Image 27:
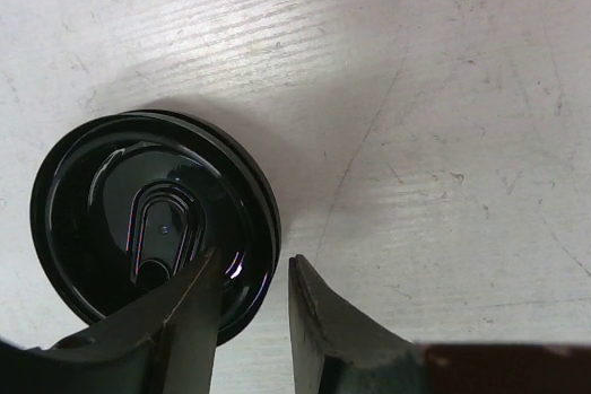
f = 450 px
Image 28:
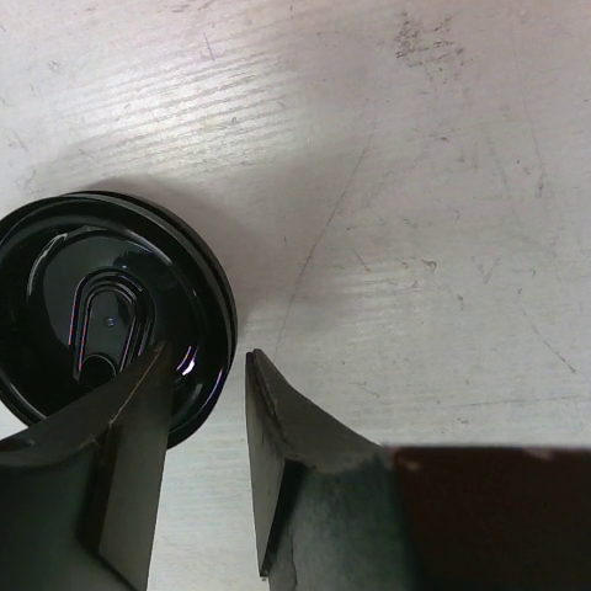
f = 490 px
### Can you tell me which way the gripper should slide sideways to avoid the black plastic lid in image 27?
Right

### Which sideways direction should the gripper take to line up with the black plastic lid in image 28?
Left

